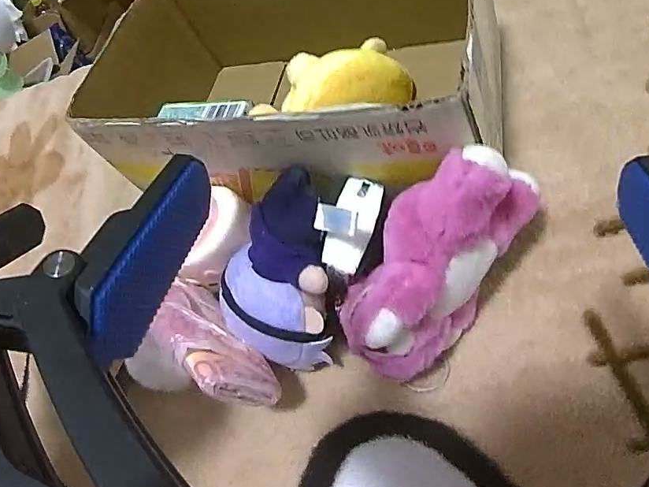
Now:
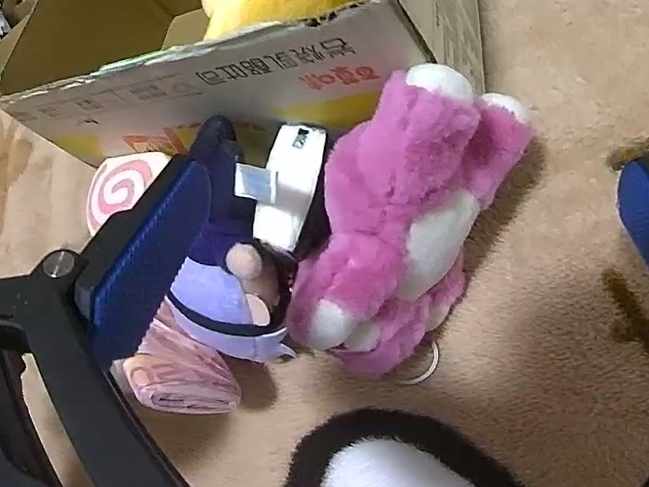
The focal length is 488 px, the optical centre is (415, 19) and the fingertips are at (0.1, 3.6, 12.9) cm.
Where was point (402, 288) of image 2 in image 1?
[437, 307]
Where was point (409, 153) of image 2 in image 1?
[460, 205]
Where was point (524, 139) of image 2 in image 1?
[534, 206]
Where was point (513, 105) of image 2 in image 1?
[529, 179]
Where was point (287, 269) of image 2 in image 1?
[336, 292]
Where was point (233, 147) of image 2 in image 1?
[314, 191]
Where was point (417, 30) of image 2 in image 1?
[475, 121]
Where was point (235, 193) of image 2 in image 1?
[314, 226]
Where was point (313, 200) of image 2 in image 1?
[372, 237]
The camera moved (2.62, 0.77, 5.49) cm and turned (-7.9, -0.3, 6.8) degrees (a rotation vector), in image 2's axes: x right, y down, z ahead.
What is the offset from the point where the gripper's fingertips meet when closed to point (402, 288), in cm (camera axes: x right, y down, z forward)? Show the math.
Match in image 1: (437, 307)
Lens distortion: too large to triangulate
Depth by eye ≈ 13.5 cm
Right of the camera ≈ -0.4 cm
Down from the camera ≈ 8.4 cm
From the fingertips = (right, down, depth) - fingertips = (-0.4, 8.4, 13.5) - (0.1, 3.6, 12.9) = (-0.5, 4.8, 0.6) cm
Would closing now pinch that exact spot? no
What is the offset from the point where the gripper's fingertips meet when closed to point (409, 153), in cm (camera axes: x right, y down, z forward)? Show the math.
Match in image 1: (460, 205)
Lens distortion: small
Without the rotation = (460, 205) rotated by (7.9, 0.3, -6.8) degrees = (478, 125)
Shift in x = 478 - 409 = 69 px
Pixels from centre = 478 - 415 = 63 px
Depth = (focal length * move right - pixels from centre * move ahead) / shift = (488 * 2.62 - 63 * 5.49) / 69 = (1278.56 - 345.87) / 69 = 932.69 / 69 = 13.5 cm
Right of the camera = (x - centre x) * depth / focal length = (409 - 415) * 13.5 / 488 = -0.2 cm
Down from the camera = (y - centre y) * depth / focal length = (153 - 19) * 13.5 / 488 = 3.7 cm
From the fingertips = (right, down, depth) - fingertips = (-0.2, 3.7, 13.5) - (0.1, 3.6, 12.9) = (-0.3, 0.1, 0.6) cm
Would closing now pinch that exact spot? maybe
